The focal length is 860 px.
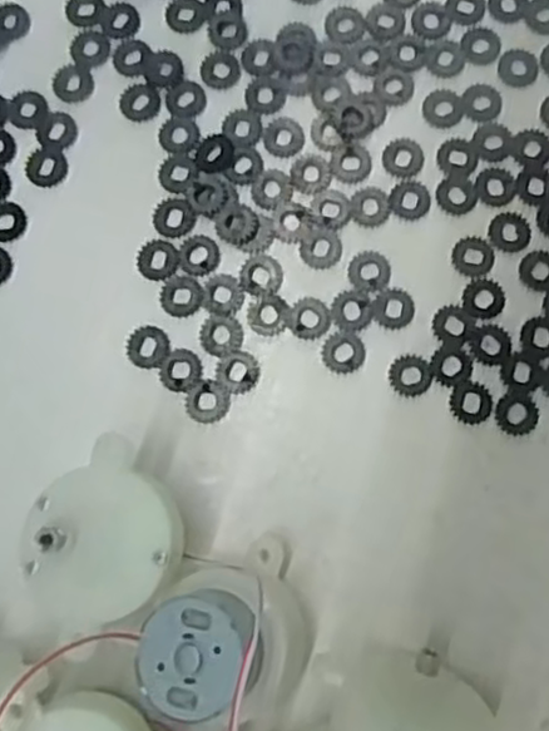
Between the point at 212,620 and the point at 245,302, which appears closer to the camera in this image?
the point at 212,620

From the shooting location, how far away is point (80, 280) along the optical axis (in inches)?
8.79

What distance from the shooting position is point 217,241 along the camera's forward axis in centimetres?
22.0

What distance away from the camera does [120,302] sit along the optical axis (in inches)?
8.70

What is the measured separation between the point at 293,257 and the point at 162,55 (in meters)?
0.066

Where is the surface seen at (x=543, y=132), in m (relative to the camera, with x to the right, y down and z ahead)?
(0.070, -0.061, 0.215)

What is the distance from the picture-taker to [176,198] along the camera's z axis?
222 millimetres

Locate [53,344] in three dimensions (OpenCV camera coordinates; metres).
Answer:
(-0.056, -0.006, 0.223)

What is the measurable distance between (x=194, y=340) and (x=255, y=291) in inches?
0.76

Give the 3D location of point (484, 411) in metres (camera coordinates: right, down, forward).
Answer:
(0.051, 0.011, 0.208)

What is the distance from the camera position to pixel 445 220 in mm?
215

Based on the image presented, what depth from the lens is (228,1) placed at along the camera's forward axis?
0.227m

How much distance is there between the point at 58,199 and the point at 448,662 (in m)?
0.149

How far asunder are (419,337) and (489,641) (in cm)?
7.3

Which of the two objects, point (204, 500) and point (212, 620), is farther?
point (204, 500)

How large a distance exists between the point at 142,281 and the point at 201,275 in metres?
0.015

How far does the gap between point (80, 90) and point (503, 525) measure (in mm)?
156

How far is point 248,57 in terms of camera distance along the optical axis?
225 millimetres

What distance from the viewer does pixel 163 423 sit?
8.52 inches

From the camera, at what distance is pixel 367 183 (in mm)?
218
